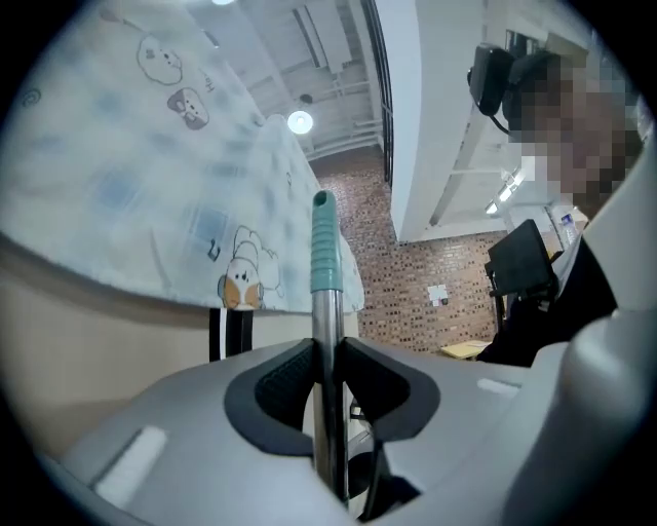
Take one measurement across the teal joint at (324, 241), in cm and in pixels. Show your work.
True size ≈ 2.1 cm
Edge pixels: (311, 241), (339, 241)
Size in the image = 339 - 311 = 28 px
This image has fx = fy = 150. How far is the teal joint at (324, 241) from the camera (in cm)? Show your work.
Distance from the camera = focal length * true size / size in the image = 150 * 2.1 / 28 = 11.2 cm
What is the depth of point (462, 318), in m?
1.890
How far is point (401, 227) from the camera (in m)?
2.115
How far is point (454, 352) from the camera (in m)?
1.521
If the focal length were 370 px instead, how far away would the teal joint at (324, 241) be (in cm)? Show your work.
Distance from the camera = focal length * true size / size in the image = 370 * 2.1 / 28 = 27.8 cm
